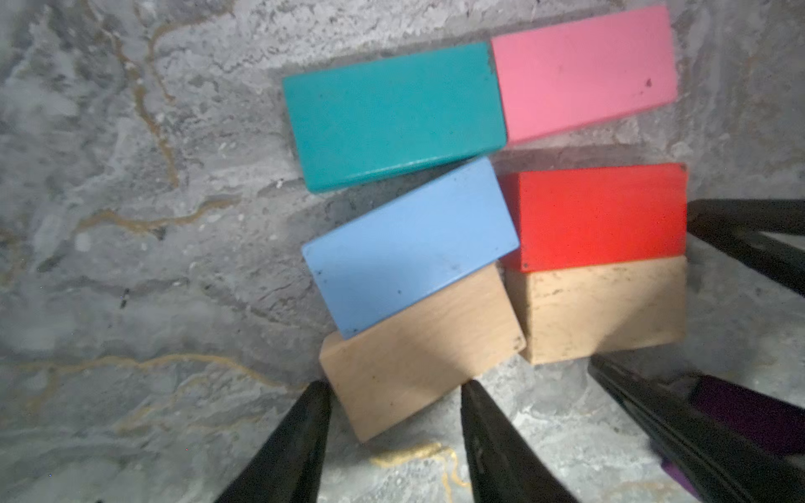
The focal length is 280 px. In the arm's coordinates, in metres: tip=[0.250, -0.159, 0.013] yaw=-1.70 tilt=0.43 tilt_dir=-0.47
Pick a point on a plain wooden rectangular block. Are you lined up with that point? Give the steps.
Plain wooden rectangular block: at (420, 353)
Spot straight below the gripper: (396, 397)
Error right in the picture ≈ 0.006 m
Error up in the picture ≈ 0.019 m
Picture right, in the arm's axes = (cos(yaw), sin(yaw)) = (cos(-1.70), sin(-1.70)) = (-0.129, -0.992)
Picture up, in the arm's axes = (-sin(yaw), cos(yaw)) = (0.992, -0.129)
Move = error right × picture right + error up × picture up = 0.006 × (-0.129, -0.992) + 0.019 × (0.992, -0.129) = (0.018, -0.008) m
Goal = tip + move = (0.250, -0.159) + (0.018, -0.008) = (0.268, -0.167) m
Length of the move = √(0.018² + (-0.008)²) = 0.01970 m
Lined up (within 0.02 m)? 0.01970 < 0.02, so yes
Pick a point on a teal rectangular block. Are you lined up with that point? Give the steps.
Teal rectangular block: at (393, 115)
Spot straight below the gripper: (396, 397)
Error right in the picture ≈ -0.003 m
Error up in the picture ≈ 0.083 m
Picture right, in the arm's axes = (cos(yaw), sin(yaw)) = (cos(-1.70), sin(-1.70)) = (-0.129, -0.992)
Picture up, in the arm's axes = (-sin(yaw), cos(yaw)) = (0.992, -0.129)
Move = error right × picture right + error up × picture up = -0.003 × (-0.129, -0.992) + 0.083 × (0.992, -0.129) = (0.083, -0.008) m
Goal = tip + move = (0.250, -0.159) + (0.083, -0.008) = (0.333, -0.167) m
Length of the move = √(0.083² + (-0.008)²) = 0.083 m
Lined up (within 0.02 m)? 0.083 ≥ 0.02, so no
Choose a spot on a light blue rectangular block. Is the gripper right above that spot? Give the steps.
Light blue rectangular block: at (411, 248)
Spot straight below the gripper: (396, 397)
Error right in the picture ≈ 0.003 m
Error up in the picture ≈ 0.049 m
Picture right, in the arm's axes = (cos(yaw), sin(yaw)) = (cos(-1.70), sin(-1.70)) = (-0.129, -0.992)
Picture up, in the arm's axes = (-sin(yaw), cos(yaw)) = (0.992, -0.129)
Move = error right × picture right + error up × picture up = 0.003 × (-0.129, -0.992) + 0.049 × (0.992, -0.129) = (0.048, -0.009) m
Goal = tip + move = (0.250, -0.159) + (0.048, -0.009) = (0.298, -0.168) m
Length of the move = √(0.048² + (-0.009)²) = 0.049 m
Lined up (within 0.02 m)? 0.049 ≥ 0.02, so no
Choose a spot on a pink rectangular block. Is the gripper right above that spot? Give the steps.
Pink rectangular block: at (583, 74)
Spot straight below the gripper: (396, 397)
Error right in the picture ≈ 0.055 m
Error up in the picture ≈ 0.097 m
Picture right, in the arm's axes = (cos(yaw), sin(yaw)) = (cos(-1.70), sin(-1.70)) = (-0.129, -0.992)
Picture up, in the arm's axes = (-sin(yaw), cos(yaw)) = (0.992, -0.129)
Move = error right × picture right + error up × picture up = 0.055 × (-0.129, -0.992) + 0.097 × (0.992, -0.129) = (0.089, -0.067) m
Goal = tip + move = (0.250, -0.159) + (0.089, -0.067) = (0.339, -0.226) m
Length of the move = √(0.089² + (-0.067)²) = 0.111 m
Lined up (within 0.02 m)? 0.111 ≥ 0.02, so no
